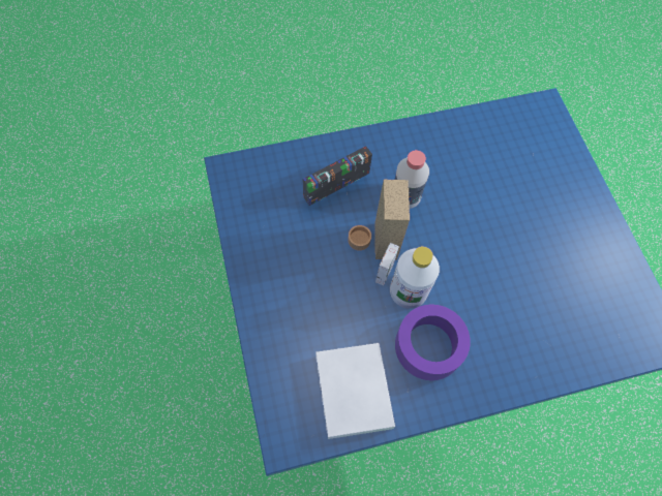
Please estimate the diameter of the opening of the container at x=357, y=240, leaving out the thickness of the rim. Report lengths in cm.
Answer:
4 cm
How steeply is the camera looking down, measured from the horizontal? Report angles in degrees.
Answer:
65°
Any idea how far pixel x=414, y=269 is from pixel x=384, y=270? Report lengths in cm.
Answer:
8 cm
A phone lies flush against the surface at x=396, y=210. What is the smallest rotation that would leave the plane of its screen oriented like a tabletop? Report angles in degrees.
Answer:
0°
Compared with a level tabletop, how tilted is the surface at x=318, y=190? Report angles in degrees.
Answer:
90°
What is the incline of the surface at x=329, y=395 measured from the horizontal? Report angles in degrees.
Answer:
0°
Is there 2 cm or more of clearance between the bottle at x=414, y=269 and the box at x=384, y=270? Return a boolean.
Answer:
false
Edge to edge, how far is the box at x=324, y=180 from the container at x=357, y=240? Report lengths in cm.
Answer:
9 cm
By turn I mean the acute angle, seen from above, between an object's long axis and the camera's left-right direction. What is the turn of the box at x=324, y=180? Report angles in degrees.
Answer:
32°
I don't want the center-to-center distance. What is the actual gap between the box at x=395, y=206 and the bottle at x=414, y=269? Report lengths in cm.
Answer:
3 cm
